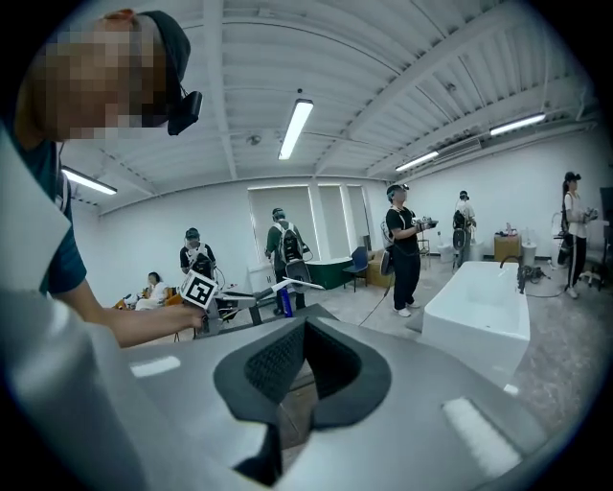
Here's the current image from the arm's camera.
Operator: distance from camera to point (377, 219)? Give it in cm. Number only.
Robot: 453.5
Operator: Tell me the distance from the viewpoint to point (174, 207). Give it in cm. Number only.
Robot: 260.4
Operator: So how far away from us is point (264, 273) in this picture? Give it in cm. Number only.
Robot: 286.7
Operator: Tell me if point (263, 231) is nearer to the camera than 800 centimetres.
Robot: yes
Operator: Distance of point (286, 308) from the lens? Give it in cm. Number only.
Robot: 81.2
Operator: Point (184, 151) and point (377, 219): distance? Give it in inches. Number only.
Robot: 208.0
